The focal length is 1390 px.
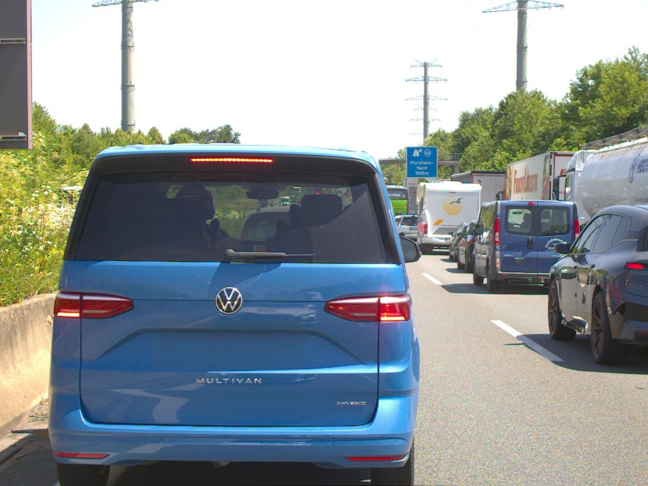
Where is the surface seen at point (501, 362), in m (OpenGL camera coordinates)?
(1.88, -1.26, -14.69)

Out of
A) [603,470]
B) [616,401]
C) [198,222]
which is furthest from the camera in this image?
[616,401]

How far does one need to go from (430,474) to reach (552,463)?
851mm

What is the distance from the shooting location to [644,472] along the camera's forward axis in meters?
8.37

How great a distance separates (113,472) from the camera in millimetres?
6669

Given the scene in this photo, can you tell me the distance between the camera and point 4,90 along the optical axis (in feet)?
44.6

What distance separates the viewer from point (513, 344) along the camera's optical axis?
54.9 feet

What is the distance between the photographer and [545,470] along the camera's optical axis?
8.46 m

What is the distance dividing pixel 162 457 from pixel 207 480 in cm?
130

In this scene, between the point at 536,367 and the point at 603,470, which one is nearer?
the point at 603,470

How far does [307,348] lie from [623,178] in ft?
98.9

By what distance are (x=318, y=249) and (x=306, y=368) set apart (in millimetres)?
575

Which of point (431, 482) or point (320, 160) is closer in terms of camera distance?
point (320, 160)

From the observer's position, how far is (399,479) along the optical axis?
277 inches

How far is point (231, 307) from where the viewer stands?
6401 mm

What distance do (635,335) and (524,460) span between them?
4.98 m

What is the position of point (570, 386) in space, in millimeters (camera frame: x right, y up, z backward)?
(2240, -1298, -12593)

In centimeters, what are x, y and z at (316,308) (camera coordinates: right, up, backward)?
(-4, -31, -663)

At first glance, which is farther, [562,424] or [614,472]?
[562,424]

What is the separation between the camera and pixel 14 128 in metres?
13.6

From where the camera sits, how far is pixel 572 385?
41.4 ft

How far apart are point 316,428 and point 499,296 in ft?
68.0

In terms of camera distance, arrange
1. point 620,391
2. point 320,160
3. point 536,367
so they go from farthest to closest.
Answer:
point 536,367, point 620,391, point 320,160
